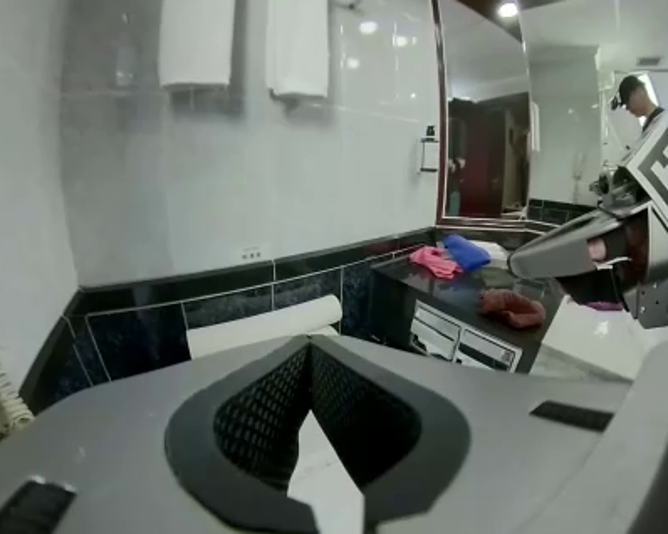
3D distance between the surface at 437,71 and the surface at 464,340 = 0.934 m
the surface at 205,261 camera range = 0.544 m
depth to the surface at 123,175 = 0.380 m
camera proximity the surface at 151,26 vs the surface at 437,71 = the surface at 151,26
